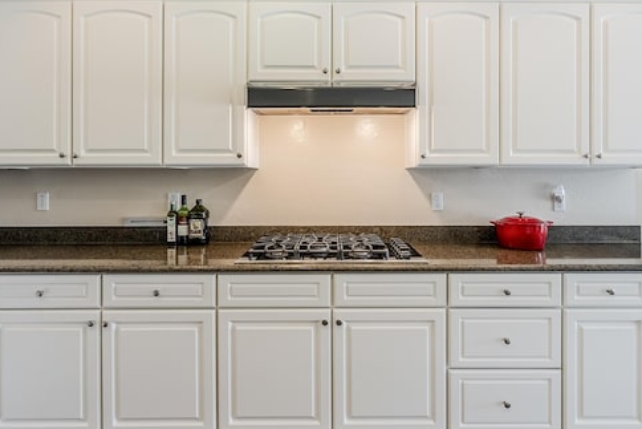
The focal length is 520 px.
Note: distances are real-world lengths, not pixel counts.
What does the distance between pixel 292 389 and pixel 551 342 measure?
119cm

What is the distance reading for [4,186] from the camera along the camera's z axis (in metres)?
3.01

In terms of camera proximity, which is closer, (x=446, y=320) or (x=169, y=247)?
(x=446, y=320)

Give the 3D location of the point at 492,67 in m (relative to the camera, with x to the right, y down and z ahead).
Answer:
(0.88, -0.76, 2.60)

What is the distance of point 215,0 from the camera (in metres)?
2.61

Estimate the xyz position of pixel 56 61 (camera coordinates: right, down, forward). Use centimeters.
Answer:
(-135, -78, 263)

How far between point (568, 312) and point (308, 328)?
1172 mm

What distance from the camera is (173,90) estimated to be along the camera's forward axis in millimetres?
2628

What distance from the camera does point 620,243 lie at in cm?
294

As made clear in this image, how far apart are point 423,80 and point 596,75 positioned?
88cm

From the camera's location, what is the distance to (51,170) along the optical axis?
300 centimetres

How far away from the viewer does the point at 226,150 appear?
2.66 meters

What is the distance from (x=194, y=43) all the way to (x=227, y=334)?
1.45 metres

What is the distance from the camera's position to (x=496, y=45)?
8.54 ft

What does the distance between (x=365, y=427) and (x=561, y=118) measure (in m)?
1.79

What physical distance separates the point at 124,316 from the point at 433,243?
5.47ft

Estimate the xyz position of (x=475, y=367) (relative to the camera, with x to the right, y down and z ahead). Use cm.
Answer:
(70, 69, 234)

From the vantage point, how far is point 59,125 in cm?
265

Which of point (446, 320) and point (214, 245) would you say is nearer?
point (446, 320)

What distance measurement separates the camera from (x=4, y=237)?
2993 millimetres
